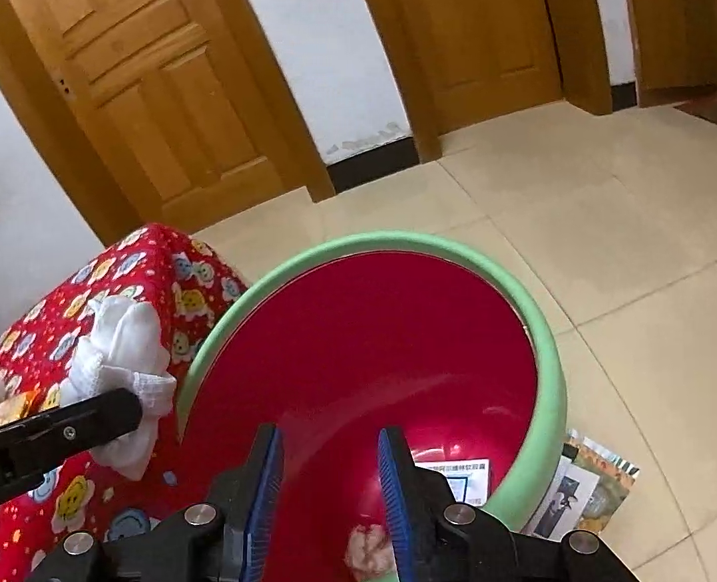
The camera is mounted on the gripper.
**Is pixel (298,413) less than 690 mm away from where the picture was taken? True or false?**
True.

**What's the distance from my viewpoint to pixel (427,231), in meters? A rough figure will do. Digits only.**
1.23

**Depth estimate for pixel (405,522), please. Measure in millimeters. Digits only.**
75

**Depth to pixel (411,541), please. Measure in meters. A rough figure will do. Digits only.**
0.07

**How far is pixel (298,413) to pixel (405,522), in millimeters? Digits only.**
285

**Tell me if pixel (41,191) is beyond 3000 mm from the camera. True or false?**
False.

